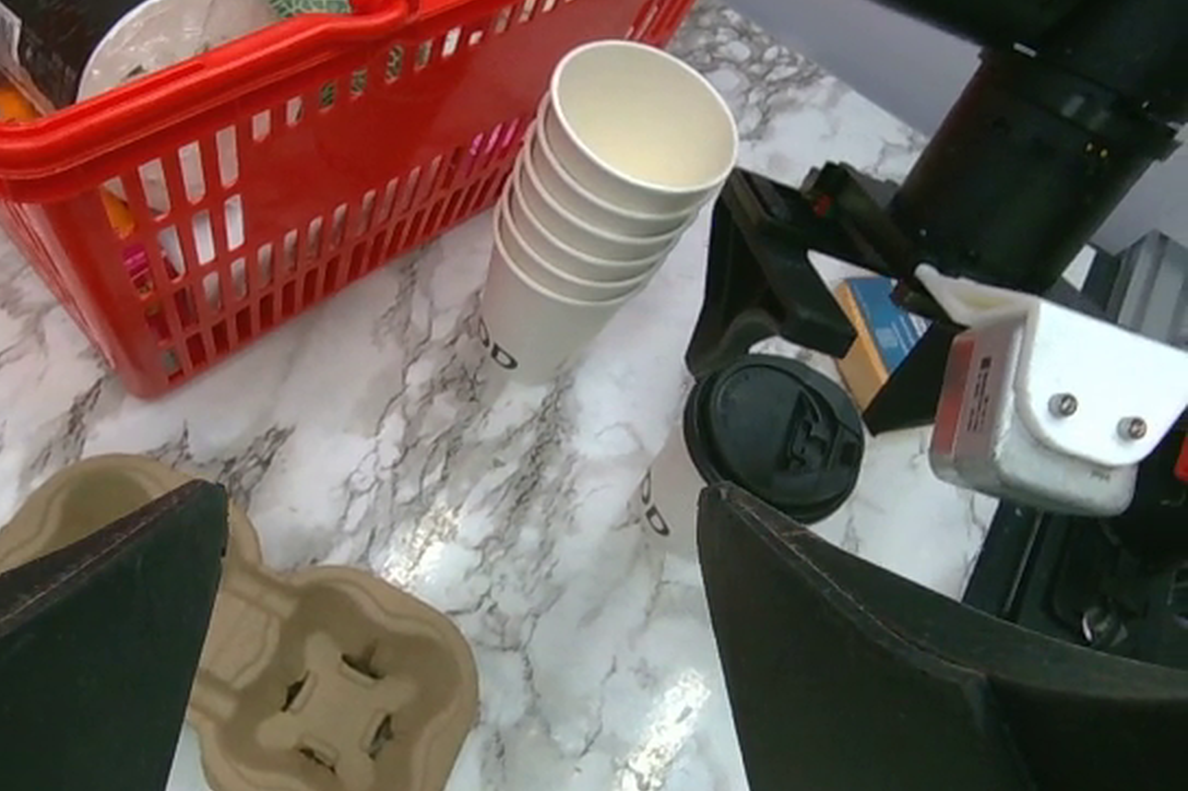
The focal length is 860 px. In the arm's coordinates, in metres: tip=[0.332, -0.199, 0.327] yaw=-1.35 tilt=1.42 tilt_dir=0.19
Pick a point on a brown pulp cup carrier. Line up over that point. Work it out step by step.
Brown pulp cup carrier: pixel (337, 689)
Going straight down, the gripper lands at: (353, 750)
Gap right in the picture ≈ -0.009 m
Gap up in the picture ≈ 0.027 m
Picture right, in the arm's axes = (cos(yaw), sin(yaw)) = (cos(-1.35), sin(-1.35)) = (0.219, -0.976)
Picture up, in the arm's axes = (-sin(yaw), cos(yaw)) = (0.976, 0.219)
Move = gap right * picture right + gap up * picture up = -0.009 * (0.219, -0.976) + 0.027 * (0.976, 0.219) = (0.024, 0.015) m
Target = tip + move = (0.332, -0.199) + (0.024, 0.015) = (0.356, -0.184) m
Distance to move = sqrt(0.024^2 + 0.015^2) = 0.028 m
Lined up before the move (within 0.02 m)? 0.028 >= 0.02, so no
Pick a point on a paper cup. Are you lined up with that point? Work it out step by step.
Paper cup: pixel (643, 132)
Going straight down, the gripper lands at: (353, 750)
Gap right in the picture ≈ 0.108 m
Gap up in the picture ≈ 0.263 m
Picture right, in the arm's axes = (cos(yaw), sin(yaw)) = (cos(-1.35), sin(-1.35)) = (0.219, -0.976)
Picture up, in the arm's axes = (-sin(yaw), cos(yaw)) = (0.976, 0.219)
Move = gap right * picture right + gap up * picture up = 0.108 * (0.219, -0.976) + 0.263 * (0.976, 0.219) = (0.280, -0.048) m
Target = tip + move = (0.332, -0.199) + (0.280, -0.048) = (0.612, -0.247) m
Distance to move = sqrt(0.280^2 + (-0.048)^2) = 0.284 m
Lined up (within 0.02 m)? 0.284 >= 0.02, so no
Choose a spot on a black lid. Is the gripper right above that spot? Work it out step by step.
Black lid: pixel (774, 429)
Going straight down, the gripper lands at: (353, 750)
Gap right in the picture ≈ 0.182 m
Gap up in the picture ≈ 0.135 m
Picture right, in the arm's axes = (cos(yaw), sin(yaw)) = (cos(-1.35), sin(-1.35)) = (0.219, -0.976)
Picture up, in the arm's axes = (-sin(yaw), cos(yaw)) = (0.976, 0.219)
Move = gap right * picture right + gap up * picture up = 0.182 * (0.219, -0.976) + 0.135 * (0.976, 0.219) = (0.172, -0.148) m
Target = tip + move = (0.332, -0.199) + (0.172, -0.148) = (0.504, -0.347) m
Distance to move = sqrt(0.172^2 + (-0.148)^2) = 0.227 m
Lined up (within 0.02 m)? 0.227 >= 0.02, so no
